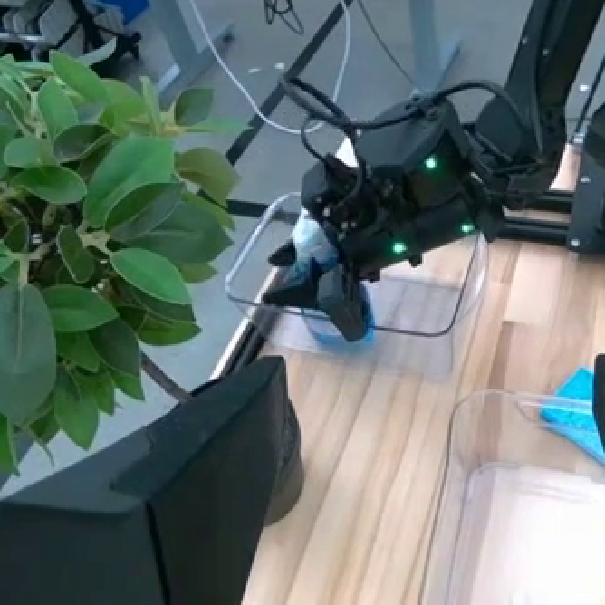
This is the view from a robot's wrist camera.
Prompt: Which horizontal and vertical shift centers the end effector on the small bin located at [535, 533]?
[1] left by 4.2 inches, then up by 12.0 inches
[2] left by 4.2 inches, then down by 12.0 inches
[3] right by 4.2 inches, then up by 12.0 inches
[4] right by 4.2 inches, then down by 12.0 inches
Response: 4

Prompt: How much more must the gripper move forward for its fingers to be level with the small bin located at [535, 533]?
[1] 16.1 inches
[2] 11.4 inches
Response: 2

